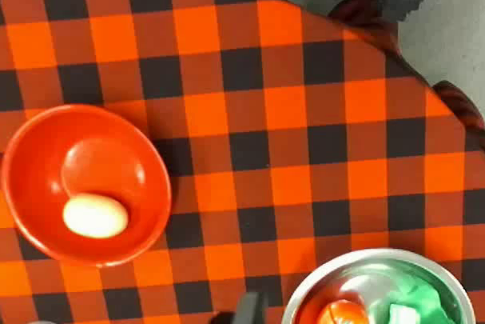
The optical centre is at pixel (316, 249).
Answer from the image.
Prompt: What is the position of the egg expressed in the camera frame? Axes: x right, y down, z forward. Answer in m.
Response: (-0.218, -0.032, 0.586)

